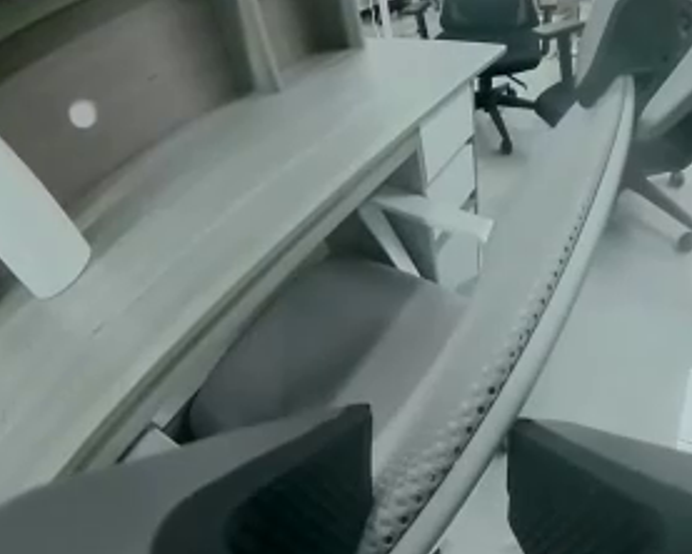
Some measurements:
Guess how far the spot at pixel x=316, y=510 is from the lens.
Options: 5.4 inches | 1.6 inches | 3.0 inches | 0.9 inches
3.0 inches

Estimate depth: the spot at pixel x=578, y=393.
Options: 33.7 inches | 12.1 inches | 20.2 inches
33.7 inches

Verify: the spot at pixel x=378, y=390 has smaller depth from the camera than the spot at pixel x=480, y=442.
Options: Yes | No
No

Which of the spot at pixel x=483, y=405 and the spot at pixel x=563, y=41 is at the greater distance from the camera?
Options: the spot at pixel x=483, y=405 | the spot at pixel x=563, y=41
the spot at pixel x=563, y=41

What is the distance between the camera and the spot at pixel x=326, y=383?
Options: 43.5 inches | 17.6 inches | 11.2 inches | 27.7 inches
27.7 inches

